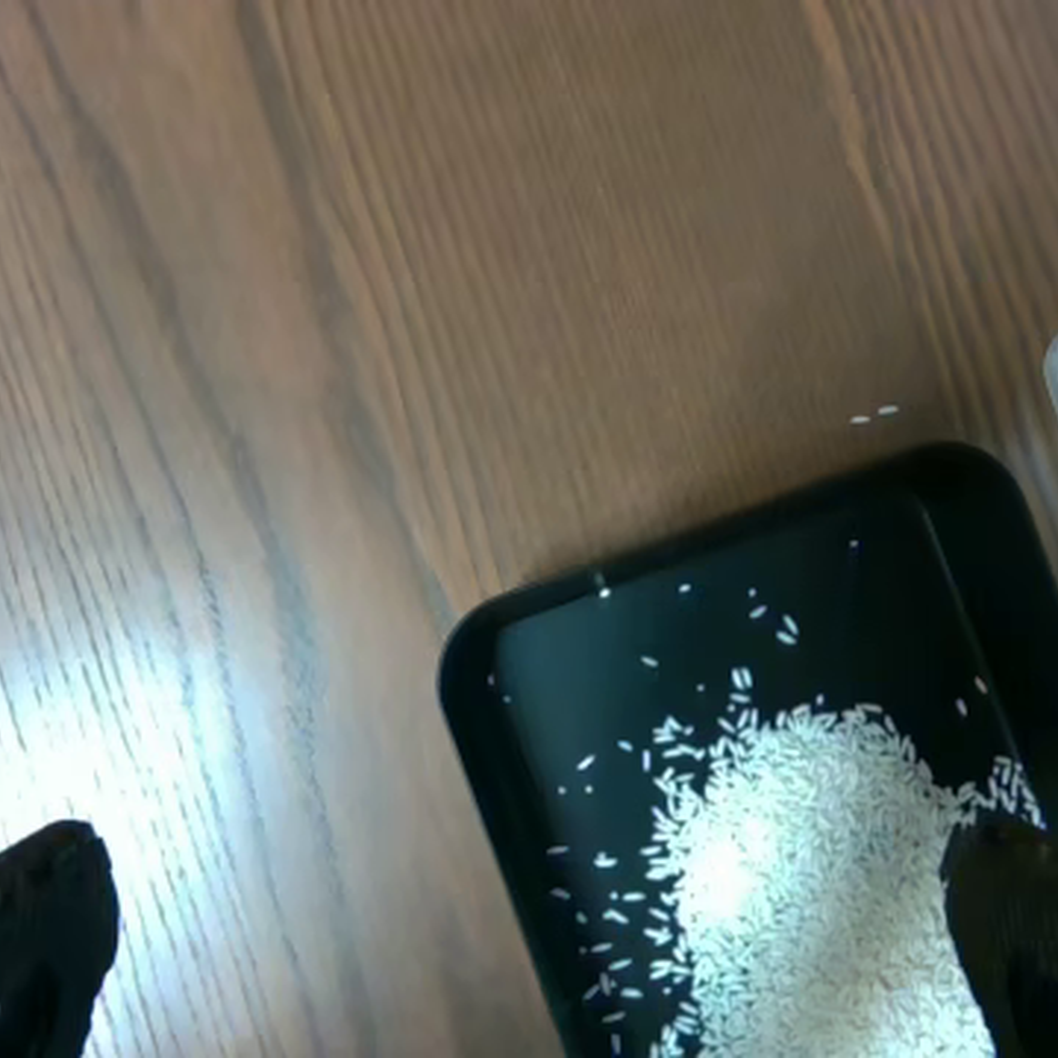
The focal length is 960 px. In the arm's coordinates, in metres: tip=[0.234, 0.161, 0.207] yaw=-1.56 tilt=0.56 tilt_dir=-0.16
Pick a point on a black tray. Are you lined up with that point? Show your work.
Black tray: pixel (891, 556)
Where the gripper would land: (448, 697)
Offset right in the picture ≈ 0.149 m
Offset up in the picture ≈ 0.048 m
Picture right, in the arm's axes = (cos(yaw), sin(yaw)) = (cos(-1.56), sin(-1.56)) = (0.011, -1.000)
Picture up, in the arm's axes = (-sin(yaw), cos(yaw)) = (1.000, 0.011)
Move = offset right × picture right + offset up × picture up = 0.149 × (0.011, -1.000) + 0.048 × (1.000, 0.011) = (0.050, -0.148) m
Target = tip + move = (0.234, 0.161) + (0.050, -0.148) = (0.284, 0.013) m
Distance to move = √(0.050² + (-0.148)²) = 0.156 m
Lined up (within 0.02 m)? 0.156 ≥ 0.02, so no
